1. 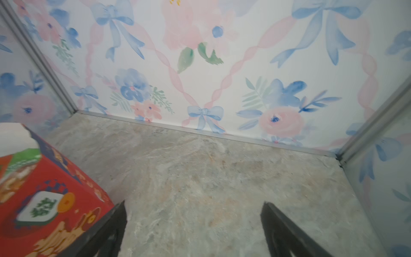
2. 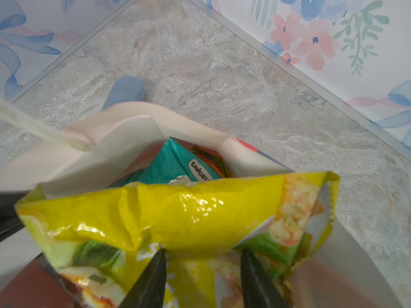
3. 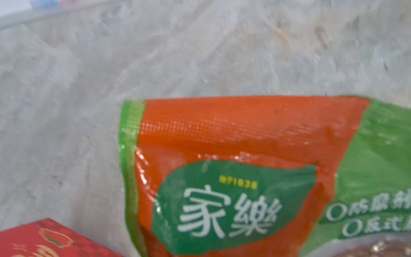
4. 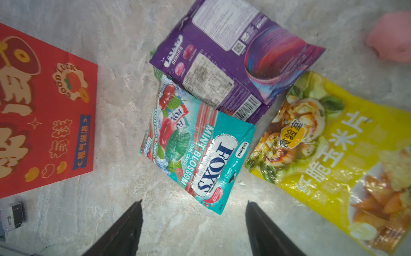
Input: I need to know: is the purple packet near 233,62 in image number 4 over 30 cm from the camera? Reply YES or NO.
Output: NO
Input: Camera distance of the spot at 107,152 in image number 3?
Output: 37.7 cm
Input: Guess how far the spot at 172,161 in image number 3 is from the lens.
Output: 8.4 cm
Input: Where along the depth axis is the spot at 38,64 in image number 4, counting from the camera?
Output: 20.2 cm
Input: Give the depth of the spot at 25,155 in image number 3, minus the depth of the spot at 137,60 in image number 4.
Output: 14.4 cm
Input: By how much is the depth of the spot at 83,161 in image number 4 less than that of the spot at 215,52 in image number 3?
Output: 9.4 cm
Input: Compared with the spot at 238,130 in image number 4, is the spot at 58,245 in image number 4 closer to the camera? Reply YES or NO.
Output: NO
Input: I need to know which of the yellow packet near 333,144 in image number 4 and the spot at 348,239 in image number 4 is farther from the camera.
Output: the spot at 348,239 in image number 4
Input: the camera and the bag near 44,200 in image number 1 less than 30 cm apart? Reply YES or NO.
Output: YES
